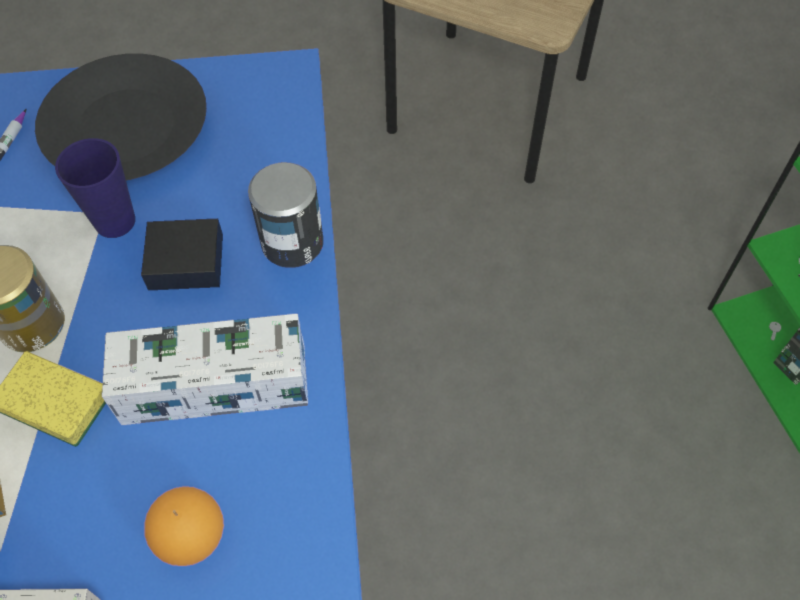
How far is the spot at pixel (161, 79) from where the picture was taken? Answer in a sentence.
From where the picture was taken, the spot at pixel (161, 79) is about 1211 millimetres away.
depth check: the spot at pixel (346, 383) vs the spot at pixel (74, 158), which is farther
Answer in a sentence.
Between the spot at pixel (346, 383) and the spot at pixel (74, 158), the more distant from the lens is the spot at pixel (346, 383).
If I drew a straight line from the spot at pixel (589, 119) to the can at pixel (286, 214), how long would it be? Answer in a sentence.
As the crow flies, the spot at pixel (589, 119) to the can at pixel (286, 214) is 1578 millimetres.
When you look at this picture and think about how far things are from the camera, which would you say is nearer, the sponge at pixel (51, 398) or the plate at pixel (125, 110)? Answer in a sentence.
Looking at the sponge at pixel (51, 398) and the plate at pixel (125, 110), what sits nearer the lens is the sponge.
Estimate the camera's range to the spot at pixel (643, 238). Answer in a sentence.
The spot at pixel (643, 238) has a depth from the camera of 2190 millimetres.
